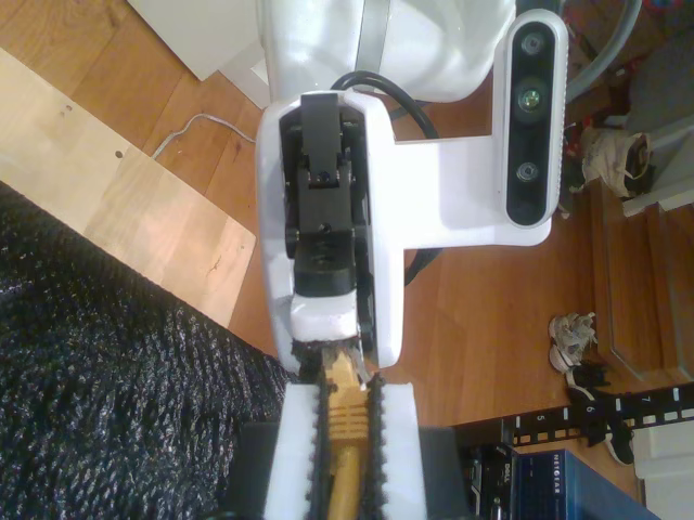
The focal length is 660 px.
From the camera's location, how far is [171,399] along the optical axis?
0.524m

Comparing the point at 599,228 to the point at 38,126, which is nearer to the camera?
the point at 38,126

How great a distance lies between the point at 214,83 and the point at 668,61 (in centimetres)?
312.2

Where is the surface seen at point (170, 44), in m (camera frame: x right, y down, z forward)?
(-0.542, -0.627, 1.956)

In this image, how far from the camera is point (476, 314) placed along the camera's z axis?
9.064 feet

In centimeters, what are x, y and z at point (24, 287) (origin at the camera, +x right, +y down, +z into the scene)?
(-22.9, 2.1, 46.1)

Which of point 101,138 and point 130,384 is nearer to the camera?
point 130,384

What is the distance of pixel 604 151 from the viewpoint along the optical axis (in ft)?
13.872

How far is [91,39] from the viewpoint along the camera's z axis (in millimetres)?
1745

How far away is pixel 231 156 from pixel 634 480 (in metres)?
3.110

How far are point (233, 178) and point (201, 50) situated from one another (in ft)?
1.245

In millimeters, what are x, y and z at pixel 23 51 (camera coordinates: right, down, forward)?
(-792, -493, 1587)

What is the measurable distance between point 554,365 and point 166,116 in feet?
7.200

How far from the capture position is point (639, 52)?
402.7 centimetres

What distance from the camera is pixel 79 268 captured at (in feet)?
1.629

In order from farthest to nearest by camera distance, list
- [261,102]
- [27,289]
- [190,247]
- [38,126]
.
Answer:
[261,102], [190,247], [38,126], [27,289]

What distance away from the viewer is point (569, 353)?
3255 mm

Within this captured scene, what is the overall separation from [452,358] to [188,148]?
4.190 feet

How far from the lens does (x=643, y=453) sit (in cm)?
372.2

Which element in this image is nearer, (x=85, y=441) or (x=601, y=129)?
(x=85, y=441)

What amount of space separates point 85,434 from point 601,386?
3.207m

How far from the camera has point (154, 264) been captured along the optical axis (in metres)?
0.667

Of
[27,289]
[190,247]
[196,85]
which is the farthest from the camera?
[196,85]
